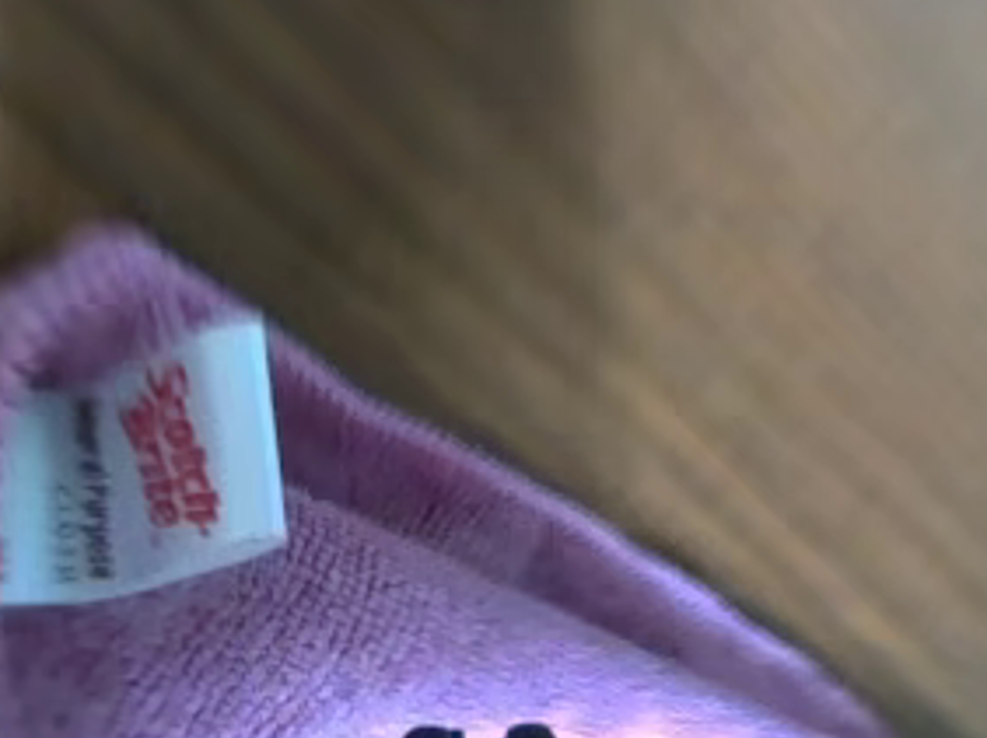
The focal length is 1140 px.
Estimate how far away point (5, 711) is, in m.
0.124
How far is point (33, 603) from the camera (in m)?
0.125
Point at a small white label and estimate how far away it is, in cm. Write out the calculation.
Location: (138, 508)
Opposite edges: (105, 379), (162, 581)
Size in the image = sqrt((162 - 105)^2 + (581 - 379)^2) = 210 px
Actual size: about 2.4 cm
Depth = focal length * actual size / size in the image = 1140 * 2.4 / 210 = 13.0 cm
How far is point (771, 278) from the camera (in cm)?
20.8
